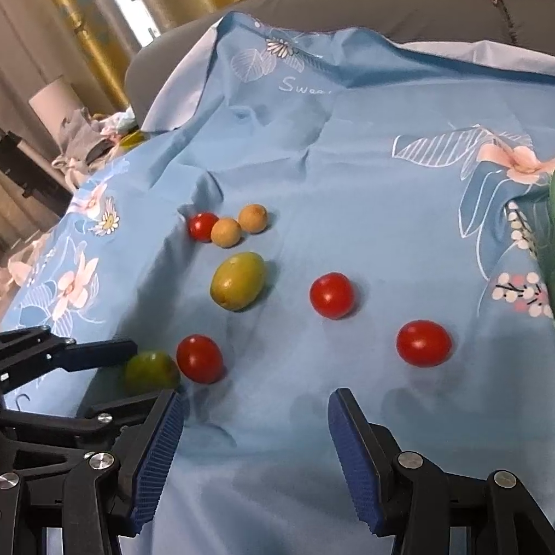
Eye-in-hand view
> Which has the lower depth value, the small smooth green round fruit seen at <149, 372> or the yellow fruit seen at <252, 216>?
the small smooth green round fruit
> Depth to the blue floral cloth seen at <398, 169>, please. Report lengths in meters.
Approximately 0.261 m.
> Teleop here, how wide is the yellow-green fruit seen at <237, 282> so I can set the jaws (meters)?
Roughly 0.034 m.
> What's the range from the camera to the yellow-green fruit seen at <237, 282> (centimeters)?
23.1 cm, roughly.
